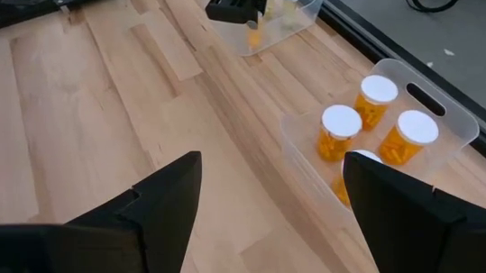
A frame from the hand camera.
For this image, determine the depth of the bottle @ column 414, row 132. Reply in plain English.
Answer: The camera sees the bottle @ column 414, row 132 at a depth of 13.1 in.
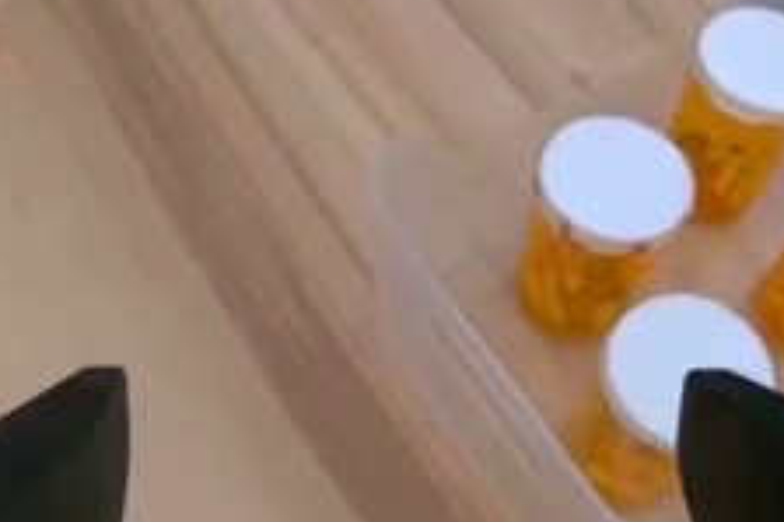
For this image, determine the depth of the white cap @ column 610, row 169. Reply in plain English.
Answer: The camera sees the white cap @ column 610, row 169 at a depth of 13.2 in.
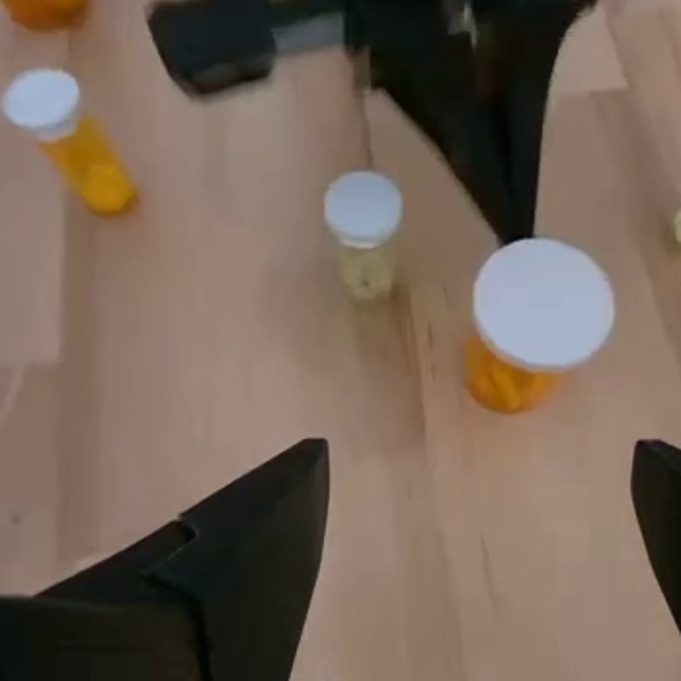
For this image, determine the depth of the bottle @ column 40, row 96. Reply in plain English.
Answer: The camera sees the bottle @ column 40, row 96 at a depth of 8.8 in.
